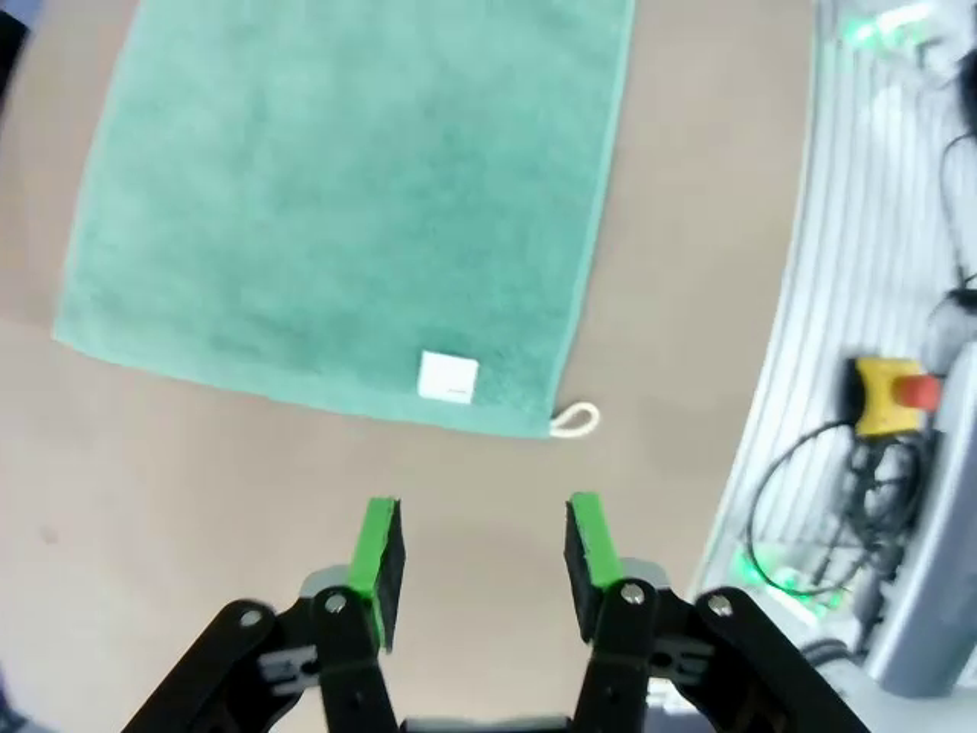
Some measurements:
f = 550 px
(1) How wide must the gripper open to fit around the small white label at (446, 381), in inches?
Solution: 1.3 inches
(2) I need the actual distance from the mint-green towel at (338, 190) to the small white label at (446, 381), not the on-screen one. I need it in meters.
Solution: About 0.132 meters, straight-line.
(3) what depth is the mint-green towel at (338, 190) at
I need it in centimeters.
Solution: That's 30.6 centimeters.
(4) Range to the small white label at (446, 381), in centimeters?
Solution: 33.2 centimeters, roughly.
